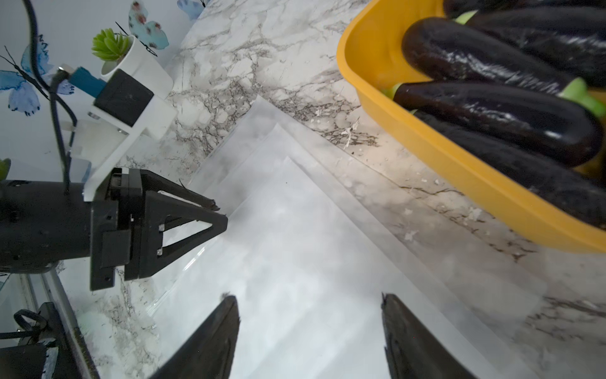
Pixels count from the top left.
<question>Left of the end effector or right of it, where's the dark eggplant at [535, 120]?</question>
<answer>right</answer>
<question>Tell me the gap between the fingertips and the yellow bin at [373, 66]. Answer in inches. Write numbers in words.</question>
<answer>eight inches</answer>
<question>Wrist camera view: which way, up or down, to aim the gripper at the dark eggplant at [535, 120]?</question>
<answer>up</answer>
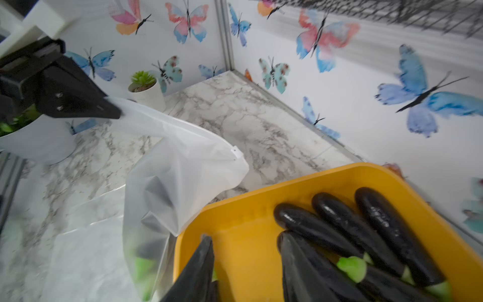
<question>Left of the end effector or right of it, where's the eggplant at [383, 217]?</question>
<answer>right</answer>
<question>Tell me the gap between the fingertips and the yellow tray at [237, 220]. Answer in inches. Write numbers in words.</question>
<answer>eight inches</answer>
